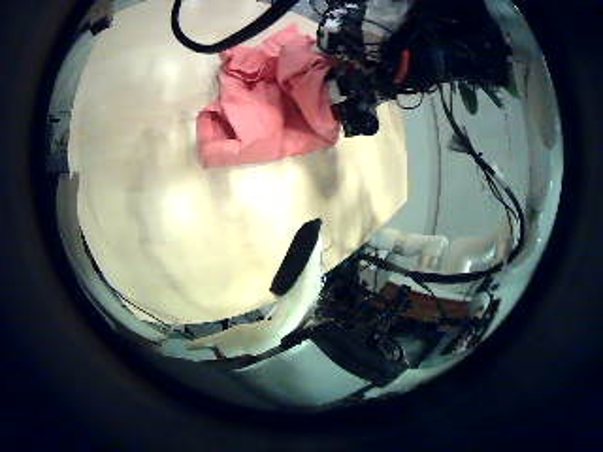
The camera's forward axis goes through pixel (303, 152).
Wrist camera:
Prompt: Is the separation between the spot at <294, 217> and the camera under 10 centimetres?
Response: no

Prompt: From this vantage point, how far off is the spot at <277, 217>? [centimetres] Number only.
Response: 26.1

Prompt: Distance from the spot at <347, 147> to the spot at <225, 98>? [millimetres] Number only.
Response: 324

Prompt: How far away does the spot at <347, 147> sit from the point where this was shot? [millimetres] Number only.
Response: 389

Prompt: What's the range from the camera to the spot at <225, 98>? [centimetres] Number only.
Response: 16.1

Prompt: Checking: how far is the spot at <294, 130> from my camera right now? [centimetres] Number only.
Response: 24.1

